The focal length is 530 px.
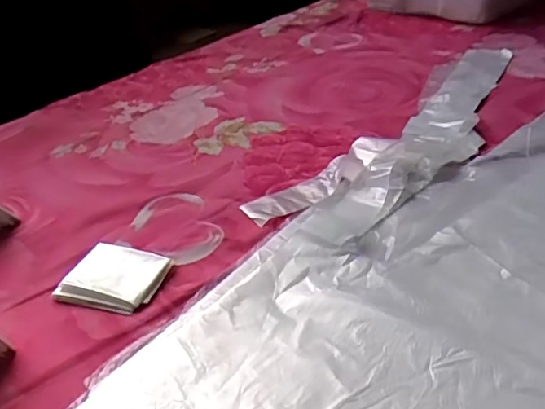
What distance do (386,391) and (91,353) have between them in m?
0.234

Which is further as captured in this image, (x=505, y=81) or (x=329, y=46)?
(x=329, y=46)

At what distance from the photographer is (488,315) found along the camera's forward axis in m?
0.418

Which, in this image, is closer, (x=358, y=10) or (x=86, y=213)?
(x=86, y=213)

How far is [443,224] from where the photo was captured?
515 millimetres

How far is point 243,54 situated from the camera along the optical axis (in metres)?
0.962

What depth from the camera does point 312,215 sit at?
0.521m

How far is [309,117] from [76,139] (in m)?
0.332

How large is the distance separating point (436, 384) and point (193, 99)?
59.0 cm

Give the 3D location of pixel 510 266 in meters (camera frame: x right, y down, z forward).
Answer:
(0.205, 0.054, 0.460)

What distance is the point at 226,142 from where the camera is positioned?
716 mm

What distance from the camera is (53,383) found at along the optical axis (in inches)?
16.24

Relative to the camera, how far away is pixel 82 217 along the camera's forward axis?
597 mm

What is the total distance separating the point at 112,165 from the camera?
2.262 ft

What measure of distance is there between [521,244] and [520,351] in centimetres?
12.8

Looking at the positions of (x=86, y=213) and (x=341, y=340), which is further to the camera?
(x=86, y=213)

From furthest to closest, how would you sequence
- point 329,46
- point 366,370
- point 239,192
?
point 329,46
point 239,192
point 366,370

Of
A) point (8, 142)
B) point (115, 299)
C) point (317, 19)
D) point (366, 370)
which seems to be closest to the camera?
point (366, 370)

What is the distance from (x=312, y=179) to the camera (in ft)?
1.978

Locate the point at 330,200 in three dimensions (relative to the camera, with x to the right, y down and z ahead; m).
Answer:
(0.061, -0.004, 0.567)

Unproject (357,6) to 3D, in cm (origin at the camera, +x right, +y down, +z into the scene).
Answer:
(18.5, -43.2, 116.7)

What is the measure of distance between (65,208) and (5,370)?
22.4 centimetres

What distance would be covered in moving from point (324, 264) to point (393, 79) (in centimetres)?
44.4
